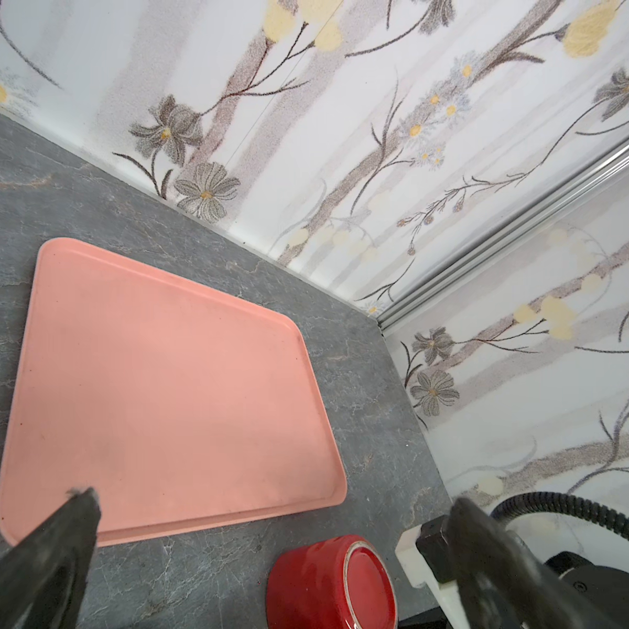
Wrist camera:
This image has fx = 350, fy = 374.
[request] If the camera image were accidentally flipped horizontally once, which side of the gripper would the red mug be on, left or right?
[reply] left
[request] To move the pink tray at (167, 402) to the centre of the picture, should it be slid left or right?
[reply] right
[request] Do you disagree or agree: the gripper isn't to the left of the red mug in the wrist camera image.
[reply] disagree
